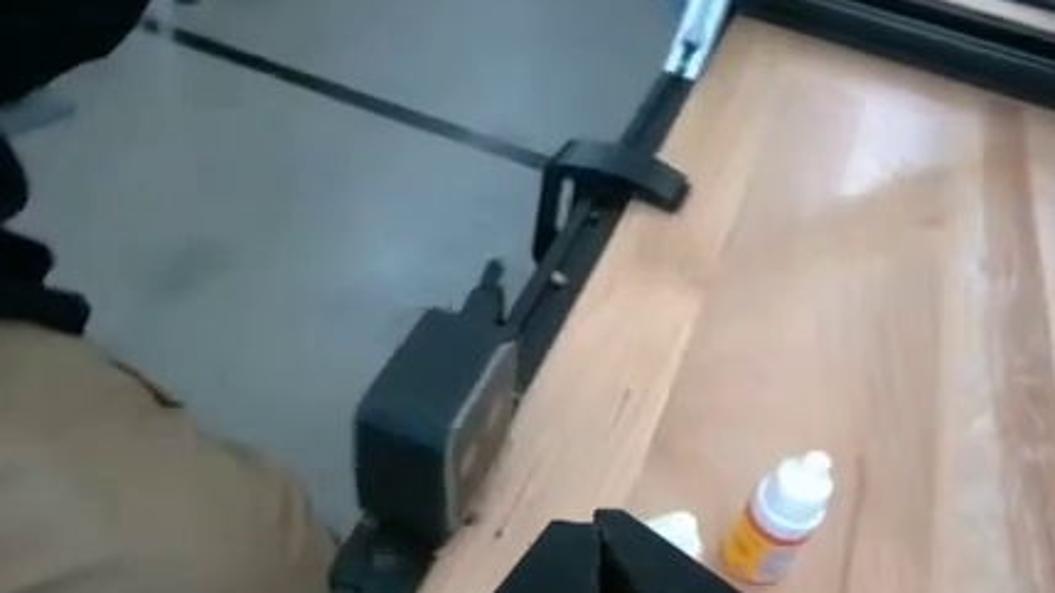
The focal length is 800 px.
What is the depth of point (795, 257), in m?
0.34
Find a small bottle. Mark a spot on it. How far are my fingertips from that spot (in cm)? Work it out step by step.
Where the fingertips would meet: at (593, 539), depth ≈ 10.9 cm
Small bottle: at (788, 508), depth ≈ 20.8 cm
Forward = object depth − fingertip depth = 20.8 − 10.9 = 9.9 cm
Right of the fingertips ≈ 6.1 cm
Down from the fingertips ≈ 0.9 cm
Straight-line distance = √(forward² + right² + down²) = √(9.9² + 6.1² + 0.9²) = 11.7 cm
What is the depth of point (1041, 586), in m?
0.24
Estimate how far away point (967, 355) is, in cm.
31.2
